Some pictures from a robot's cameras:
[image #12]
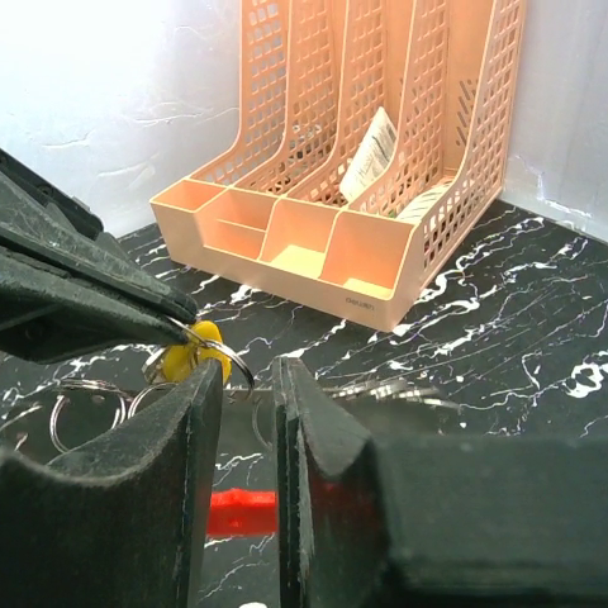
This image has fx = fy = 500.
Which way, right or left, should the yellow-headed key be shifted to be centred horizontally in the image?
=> right
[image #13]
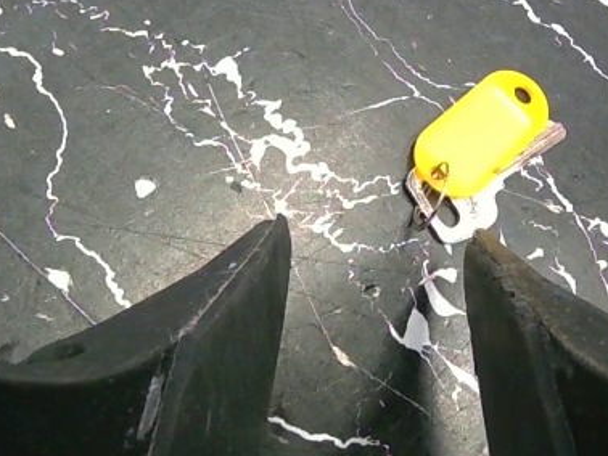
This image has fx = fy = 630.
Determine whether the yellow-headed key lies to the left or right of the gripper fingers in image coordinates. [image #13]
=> right
